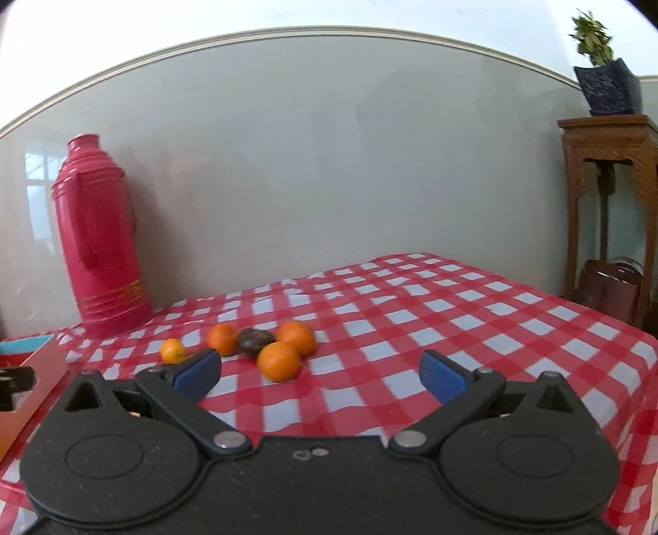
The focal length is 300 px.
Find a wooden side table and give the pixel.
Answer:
[609, 135]

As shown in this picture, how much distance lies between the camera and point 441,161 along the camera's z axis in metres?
0.65

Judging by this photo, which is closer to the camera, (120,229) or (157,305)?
(120,229)

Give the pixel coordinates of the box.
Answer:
[38,371]

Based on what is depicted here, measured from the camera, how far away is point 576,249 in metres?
0.68

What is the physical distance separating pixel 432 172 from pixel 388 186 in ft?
0.40

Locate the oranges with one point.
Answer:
(278, 360)

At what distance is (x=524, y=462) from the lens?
0.04m

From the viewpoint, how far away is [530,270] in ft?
2.57

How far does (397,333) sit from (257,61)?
0.60 meters

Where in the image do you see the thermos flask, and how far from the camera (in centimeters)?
(98, 247), 40.3 centimeters

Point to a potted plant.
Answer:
(609,85)

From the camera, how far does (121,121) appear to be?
48.5 centimetres

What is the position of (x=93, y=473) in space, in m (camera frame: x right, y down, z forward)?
(-0.042, 0.036, 0.036)

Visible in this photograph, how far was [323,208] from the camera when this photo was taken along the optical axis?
0.62 meters

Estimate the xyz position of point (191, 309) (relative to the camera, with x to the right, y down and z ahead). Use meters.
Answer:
(-0.239, 0.056, 0.526)

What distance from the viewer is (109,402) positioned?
0.06 m

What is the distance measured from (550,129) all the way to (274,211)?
91.9cm

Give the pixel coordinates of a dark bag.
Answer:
[609,289]

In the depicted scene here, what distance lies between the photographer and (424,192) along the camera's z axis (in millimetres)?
658

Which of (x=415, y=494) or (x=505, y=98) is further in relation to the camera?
(x=505, y=98)

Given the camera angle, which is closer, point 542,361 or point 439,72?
point 542,361

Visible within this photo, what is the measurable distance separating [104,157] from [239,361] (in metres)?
0.43
